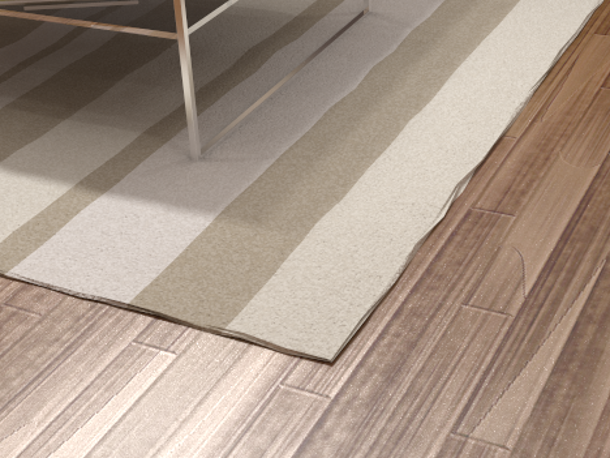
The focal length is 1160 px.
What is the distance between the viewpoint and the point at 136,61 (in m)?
2.71

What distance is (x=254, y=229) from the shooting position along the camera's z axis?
2.04 m

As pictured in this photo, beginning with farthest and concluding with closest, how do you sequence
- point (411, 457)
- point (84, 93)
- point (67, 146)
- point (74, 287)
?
point (84, 93)
point (67, 146)
point (74, 287)
point (411, 457)

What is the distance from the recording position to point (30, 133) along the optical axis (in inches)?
95.2

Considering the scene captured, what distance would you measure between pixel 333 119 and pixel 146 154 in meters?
0.39

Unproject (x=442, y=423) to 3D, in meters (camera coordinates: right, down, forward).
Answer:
(0.19, 0.26, 1.59)

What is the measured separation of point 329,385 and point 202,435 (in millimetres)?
201

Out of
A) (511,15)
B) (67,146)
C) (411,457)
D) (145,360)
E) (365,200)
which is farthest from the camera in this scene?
(511,15)

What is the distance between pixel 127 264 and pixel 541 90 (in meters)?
1.02

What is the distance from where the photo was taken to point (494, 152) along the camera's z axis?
2249 millimetres

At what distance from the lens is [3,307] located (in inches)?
73.9

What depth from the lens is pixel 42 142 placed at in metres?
2.36

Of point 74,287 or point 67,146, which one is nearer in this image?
point 74,287

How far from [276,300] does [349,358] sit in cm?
18

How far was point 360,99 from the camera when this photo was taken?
2.47 metres

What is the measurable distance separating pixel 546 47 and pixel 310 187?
2.63 ft

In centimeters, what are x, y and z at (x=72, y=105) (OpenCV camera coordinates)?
(-52, -27, 253)

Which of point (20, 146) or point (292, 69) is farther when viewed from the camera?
point (292, 69)

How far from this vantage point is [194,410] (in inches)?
64.4

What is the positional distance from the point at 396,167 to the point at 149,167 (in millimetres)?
482

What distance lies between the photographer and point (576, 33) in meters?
2.71

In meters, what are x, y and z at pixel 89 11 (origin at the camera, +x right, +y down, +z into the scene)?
(-0.43, -0.44, 2.28)

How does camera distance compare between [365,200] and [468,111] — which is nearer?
[365,200]
